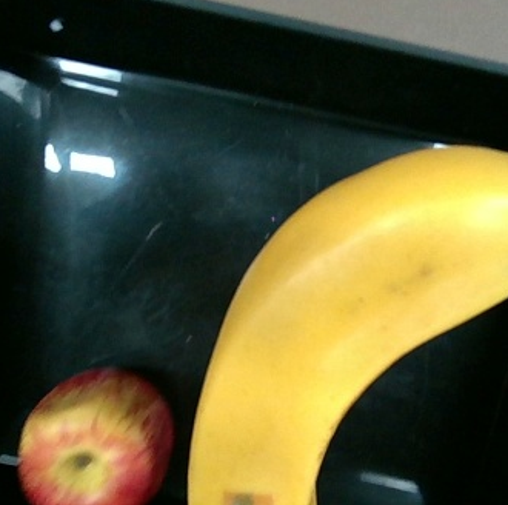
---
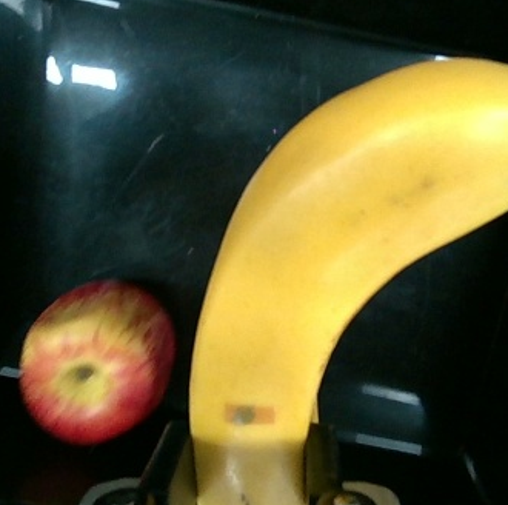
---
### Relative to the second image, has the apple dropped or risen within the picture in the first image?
dropped

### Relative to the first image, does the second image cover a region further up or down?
down

